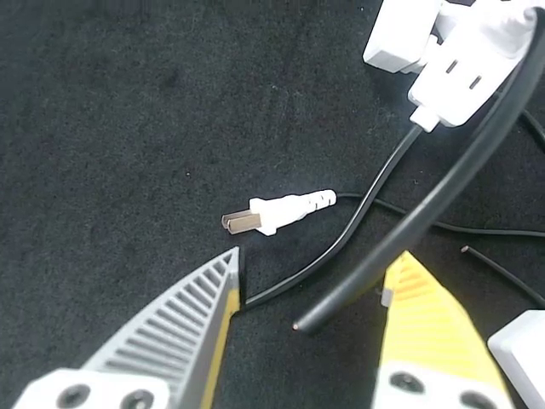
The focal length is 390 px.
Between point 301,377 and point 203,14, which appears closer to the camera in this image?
point 301,377

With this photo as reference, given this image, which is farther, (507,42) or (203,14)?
(203,14)

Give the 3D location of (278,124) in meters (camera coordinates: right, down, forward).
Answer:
(0.007, -0.038, 0.193)

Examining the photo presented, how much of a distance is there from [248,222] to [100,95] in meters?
0.101

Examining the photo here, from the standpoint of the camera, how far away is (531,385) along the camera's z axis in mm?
158

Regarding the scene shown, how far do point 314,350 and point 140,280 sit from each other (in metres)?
0.083

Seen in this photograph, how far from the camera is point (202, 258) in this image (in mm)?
178

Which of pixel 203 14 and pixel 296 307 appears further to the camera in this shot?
pixel 203 14

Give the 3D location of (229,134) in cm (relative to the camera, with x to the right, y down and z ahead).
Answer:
(-1.7, -3.2, 19.1)

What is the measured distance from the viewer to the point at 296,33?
206 mm

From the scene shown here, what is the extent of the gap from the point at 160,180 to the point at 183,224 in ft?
0.080

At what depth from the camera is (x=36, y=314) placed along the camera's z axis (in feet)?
0.557

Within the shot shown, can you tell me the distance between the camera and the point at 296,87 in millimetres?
199

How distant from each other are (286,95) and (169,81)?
60mm

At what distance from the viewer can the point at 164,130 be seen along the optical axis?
0.625 ft

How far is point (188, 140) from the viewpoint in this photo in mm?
190

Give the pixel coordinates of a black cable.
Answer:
(426,213)

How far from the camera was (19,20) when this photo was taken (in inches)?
7.89
